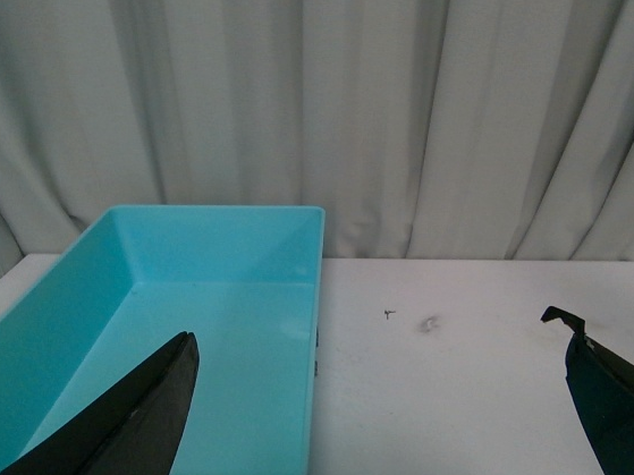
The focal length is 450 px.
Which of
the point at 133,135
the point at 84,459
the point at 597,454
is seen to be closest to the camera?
the point at 84,459

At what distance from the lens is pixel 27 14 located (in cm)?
44.5

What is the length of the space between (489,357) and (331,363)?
6.24 inches

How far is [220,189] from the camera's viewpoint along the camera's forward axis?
1.776 ft

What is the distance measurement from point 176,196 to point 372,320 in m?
0.28

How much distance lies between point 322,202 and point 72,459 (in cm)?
48.6

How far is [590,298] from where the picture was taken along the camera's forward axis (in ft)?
1.73

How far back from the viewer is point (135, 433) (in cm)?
7.5

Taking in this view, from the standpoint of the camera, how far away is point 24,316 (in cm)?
37.6

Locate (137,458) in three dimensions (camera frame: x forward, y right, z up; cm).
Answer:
(7.6, -3.0, -3.7)

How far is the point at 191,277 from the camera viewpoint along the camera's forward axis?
553 mm

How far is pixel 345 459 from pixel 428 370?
126 millimetres

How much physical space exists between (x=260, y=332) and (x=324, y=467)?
16.5 centimetres

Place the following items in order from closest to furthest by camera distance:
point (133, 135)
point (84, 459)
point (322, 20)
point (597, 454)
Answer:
point (84, 459) < point (597, 454) < point (322, 20) < point (133, 135)

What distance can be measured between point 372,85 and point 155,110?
235mm

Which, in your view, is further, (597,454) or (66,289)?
(66,289)

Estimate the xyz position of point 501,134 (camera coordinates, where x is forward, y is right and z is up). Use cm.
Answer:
(47.8, 19.8, 11.1)

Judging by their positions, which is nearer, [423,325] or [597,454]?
[597,454]

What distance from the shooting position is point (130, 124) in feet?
1.60

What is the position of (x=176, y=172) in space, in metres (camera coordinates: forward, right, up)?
(0.534, -0.164, 0.075)

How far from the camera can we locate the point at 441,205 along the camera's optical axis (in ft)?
1.76

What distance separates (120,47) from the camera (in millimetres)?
446
